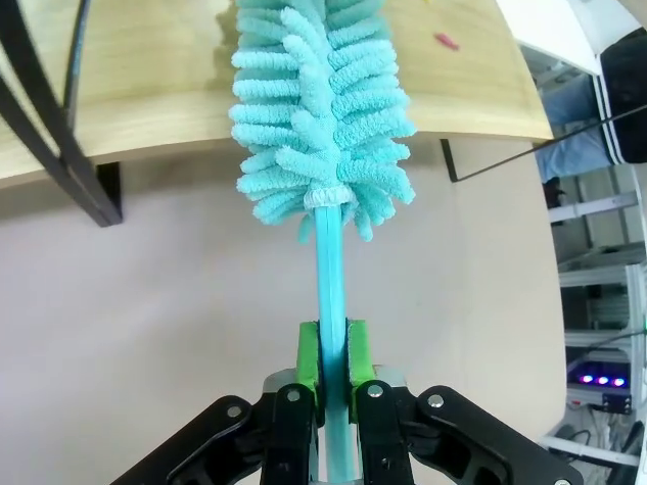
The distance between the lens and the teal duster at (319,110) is 12.2 cm.
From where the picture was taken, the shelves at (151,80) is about 17.9 cm away.
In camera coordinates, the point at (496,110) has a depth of 28.2 cm.
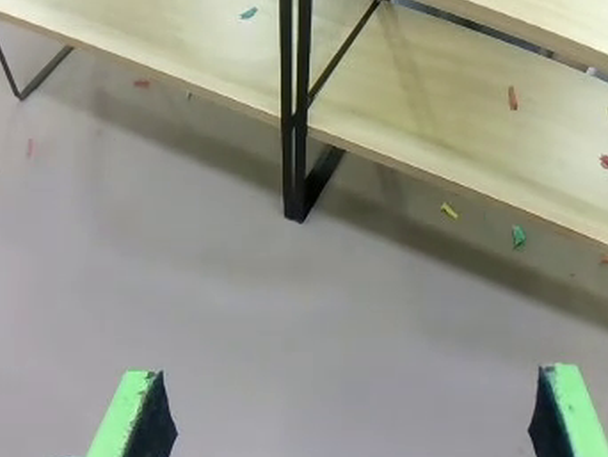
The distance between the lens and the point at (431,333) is 63.4 cm.
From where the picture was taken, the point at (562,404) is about 11.0 cm away.
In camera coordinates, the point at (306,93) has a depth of 53.1 cm.
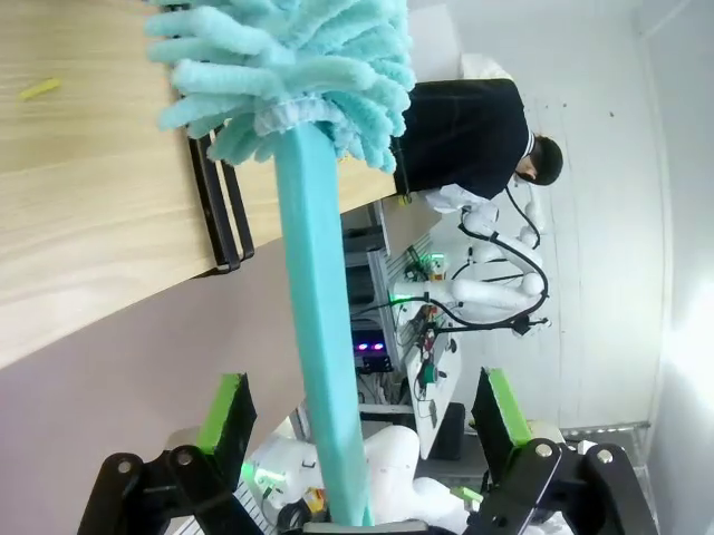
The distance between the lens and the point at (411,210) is 215.6 cm.
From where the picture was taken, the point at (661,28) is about 181.3 cm away.
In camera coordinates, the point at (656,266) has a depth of 270.6 cm.
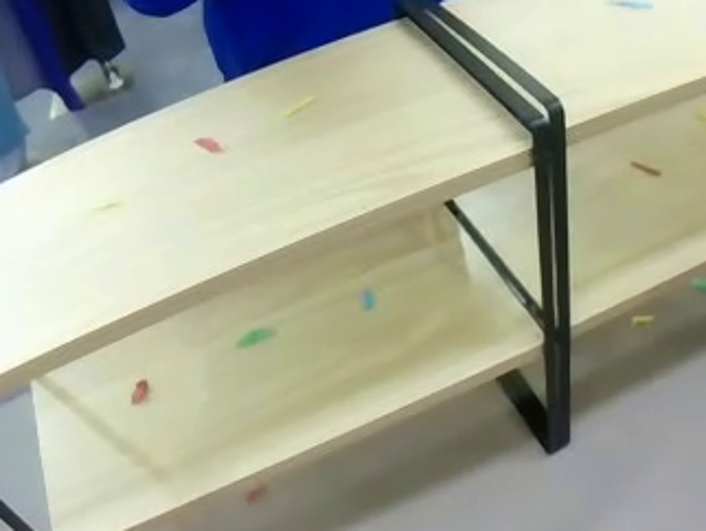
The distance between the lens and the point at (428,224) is 69.7 cm.
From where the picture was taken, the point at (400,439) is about 72.9 cm away.
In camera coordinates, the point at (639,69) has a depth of 48.6 cm.
